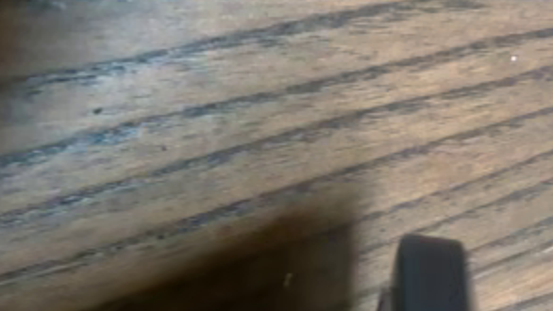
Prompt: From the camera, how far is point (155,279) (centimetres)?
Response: ~7.9 centimetres

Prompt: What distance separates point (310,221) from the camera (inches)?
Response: ~3.5 inches

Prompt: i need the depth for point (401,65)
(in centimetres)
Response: ~8.7 centimetres

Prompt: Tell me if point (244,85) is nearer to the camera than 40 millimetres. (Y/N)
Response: N

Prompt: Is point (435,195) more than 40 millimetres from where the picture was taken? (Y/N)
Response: Y

